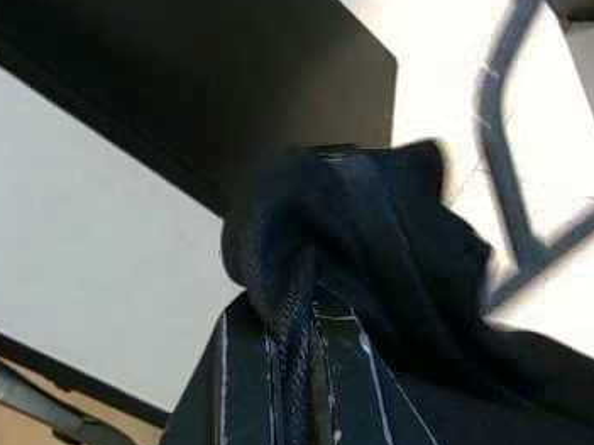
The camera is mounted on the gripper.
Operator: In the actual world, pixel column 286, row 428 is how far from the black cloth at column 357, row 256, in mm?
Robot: 36
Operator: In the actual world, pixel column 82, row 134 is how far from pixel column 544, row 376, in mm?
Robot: 937
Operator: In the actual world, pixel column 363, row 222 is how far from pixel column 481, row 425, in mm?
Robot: 39
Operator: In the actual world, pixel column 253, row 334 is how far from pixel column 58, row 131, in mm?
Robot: 950
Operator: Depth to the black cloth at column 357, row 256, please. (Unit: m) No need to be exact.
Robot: 0.11
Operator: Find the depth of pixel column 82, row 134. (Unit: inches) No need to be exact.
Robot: 39
